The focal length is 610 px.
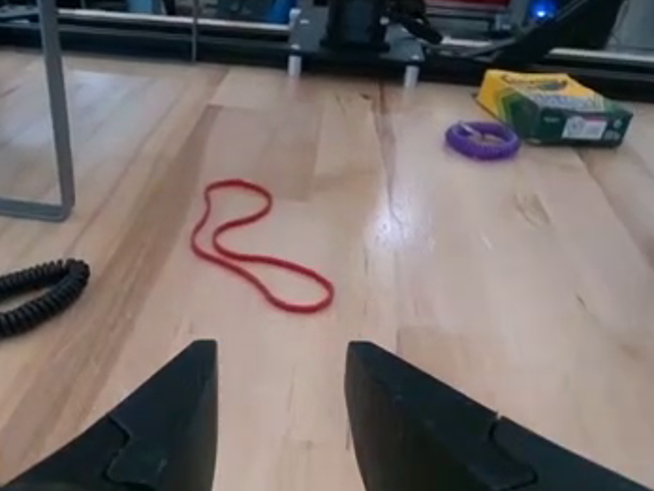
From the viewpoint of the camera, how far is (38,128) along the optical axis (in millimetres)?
414

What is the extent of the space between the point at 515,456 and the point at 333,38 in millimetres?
557

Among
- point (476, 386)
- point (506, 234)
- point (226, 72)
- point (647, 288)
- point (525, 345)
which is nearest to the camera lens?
point (476, 386)

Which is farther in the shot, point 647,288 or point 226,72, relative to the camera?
point 226,72

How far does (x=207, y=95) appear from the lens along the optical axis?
1.658 feet

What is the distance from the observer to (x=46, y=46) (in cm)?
26.8

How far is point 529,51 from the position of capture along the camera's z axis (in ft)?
1.925

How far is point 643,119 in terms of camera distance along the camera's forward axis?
55.8cm

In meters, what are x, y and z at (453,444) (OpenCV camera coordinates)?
(0.014, 0.022, 0.070)

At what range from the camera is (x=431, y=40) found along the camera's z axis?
60.6 cm

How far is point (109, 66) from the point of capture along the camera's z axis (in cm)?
54.9

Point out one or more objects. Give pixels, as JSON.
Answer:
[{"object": "black coil band", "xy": [21, 296]}, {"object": "red band", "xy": [254, 258]}]

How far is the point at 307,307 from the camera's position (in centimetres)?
27.2

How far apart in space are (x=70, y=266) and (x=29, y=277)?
0.019 m

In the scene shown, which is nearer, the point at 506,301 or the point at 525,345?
the point at 525,345

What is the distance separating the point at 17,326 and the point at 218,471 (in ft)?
0.347

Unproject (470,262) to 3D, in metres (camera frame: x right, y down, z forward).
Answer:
(0.072, 0.009, 0.326)

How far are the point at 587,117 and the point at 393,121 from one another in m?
0.136
